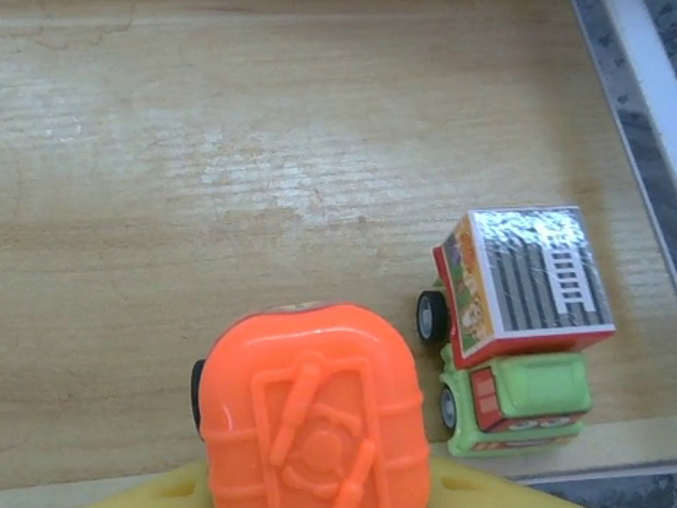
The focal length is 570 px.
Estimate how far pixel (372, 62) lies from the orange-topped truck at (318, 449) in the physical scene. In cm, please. 14.5
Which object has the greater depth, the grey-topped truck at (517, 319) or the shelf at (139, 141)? shelf
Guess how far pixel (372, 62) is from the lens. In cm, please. 18.1
